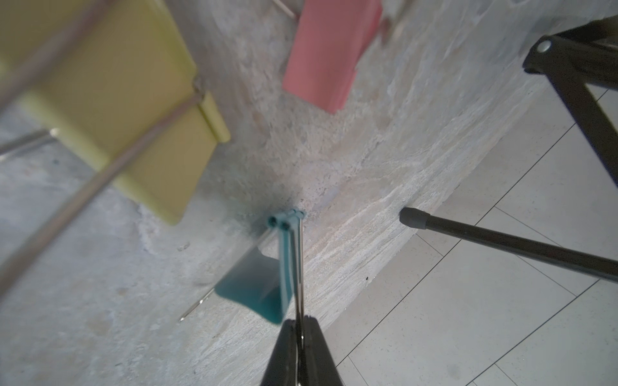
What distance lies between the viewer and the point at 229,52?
0.061 m

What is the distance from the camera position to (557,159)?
29.9cm

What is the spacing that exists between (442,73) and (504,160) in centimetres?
30.0

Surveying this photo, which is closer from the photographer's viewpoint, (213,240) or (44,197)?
(44,197)

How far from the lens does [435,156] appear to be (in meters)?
0.196

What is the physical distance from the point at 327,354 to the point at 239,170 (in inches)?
2.69

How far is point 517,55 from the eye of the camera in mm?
169

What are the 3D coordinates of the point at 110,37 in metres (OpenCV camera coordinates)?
(-0.033, -0.027, 0.037)

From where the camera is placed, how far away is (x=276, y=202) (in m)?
0.109

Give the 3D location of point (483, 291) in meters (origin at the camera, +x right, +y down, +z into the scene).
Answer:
(0.272, 0.120, 0.319)

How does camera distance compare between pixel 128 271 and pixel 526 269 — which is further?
pixel 526 269

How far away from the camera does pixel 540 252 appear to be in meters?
0.158

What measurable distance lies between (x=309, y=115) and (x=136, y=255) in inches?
3.30

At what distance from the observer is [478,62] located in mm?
142

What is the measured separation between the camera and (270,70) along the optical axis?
0.229 ft

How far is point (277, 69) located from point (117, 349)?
139 mm

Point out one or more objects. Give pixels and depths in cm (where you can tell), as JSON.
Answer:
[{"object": "pink clip", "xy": [327, 56], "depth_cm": 6.2}, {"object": "teal clip", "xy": [257, 288]}, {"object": "yellow clip", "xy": [133, 116]}]

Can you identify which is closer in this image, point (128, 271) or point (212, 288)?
point (128, 271)
